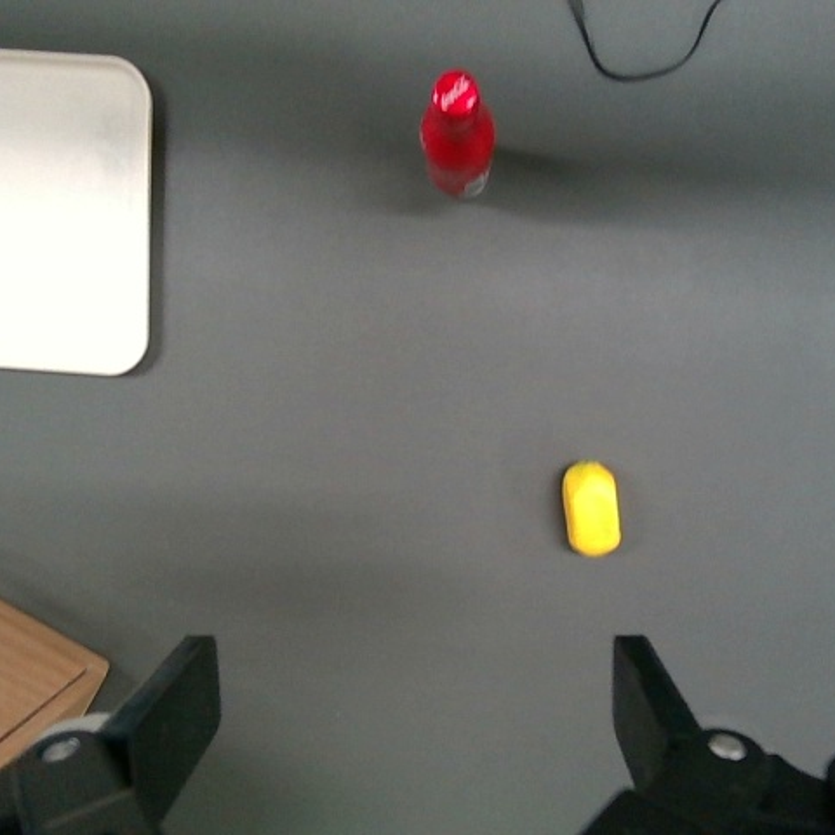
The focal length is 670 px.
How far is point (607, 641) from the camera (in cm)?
61.6
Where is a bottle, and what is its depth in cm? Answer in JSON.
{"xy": [454, 131], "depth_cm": 41.1}
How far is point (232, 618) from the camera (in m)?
0.622
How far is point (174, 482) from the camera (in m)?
0.608
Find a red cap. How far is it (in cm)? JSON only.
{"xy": [454, 96], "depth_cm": 38.6}
